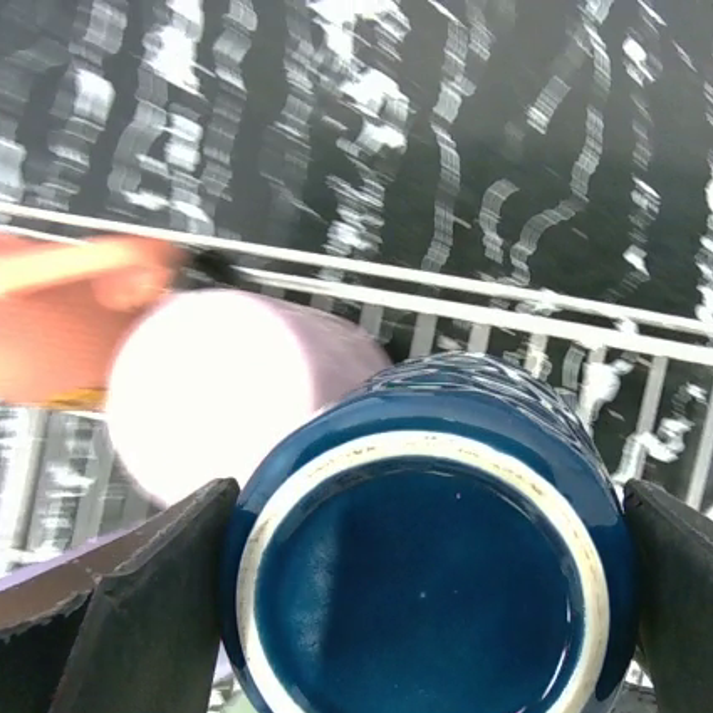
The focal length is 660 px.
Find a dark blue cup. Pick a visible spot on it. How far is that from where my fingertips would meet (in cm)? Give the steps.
Where the fingertips would meet: at (433, 495), depth ≈ 14.9 cm
Dark blue cup: at (428, 566), depth ≈ 12.2 cm
Ahead = object depth − fingertip depth = 12.2 − 14.9 = -2.7 cm
Right of the fingertips ≈ -0.1 cm
Down from the fingertips ≈ 1.0 cm
Total distance = √(ahead² + right² + down²) = √((-2.7)² + (-0.1)² + 1.0²) = 2.9 cm
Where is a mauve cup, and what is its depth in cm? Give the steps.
Position in the image: (223, 369)
Opposite edges: (121, 459), (305, 307)
Span in the image = √((305 − 121)² + (459 − 307)²) = 239 px
Actual span ≈ 8.6 cm
Distance = focal length × actual span / span in the image = 660 × 8.6 / 239 = 23.7 cm
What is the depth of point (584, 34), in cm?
33.0
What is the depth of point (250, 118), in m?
0.370
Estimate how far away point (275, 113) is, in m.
0.367
